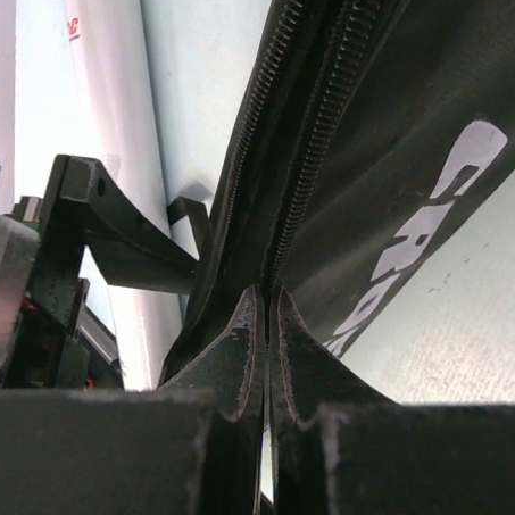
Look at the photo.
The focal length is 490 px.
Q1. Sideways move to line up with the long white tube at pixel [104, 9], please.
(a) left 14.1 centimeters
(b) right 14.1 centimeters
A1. (a)

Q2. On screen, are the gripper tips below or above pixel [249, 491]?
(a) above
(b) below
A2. (a)

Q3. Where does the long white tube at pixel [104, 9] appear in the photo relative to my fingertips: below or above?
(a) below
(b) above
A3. (b)

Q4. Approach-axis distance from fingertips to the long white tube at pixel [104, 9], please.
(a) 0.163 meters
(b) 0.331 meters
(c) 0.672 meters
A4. (b)

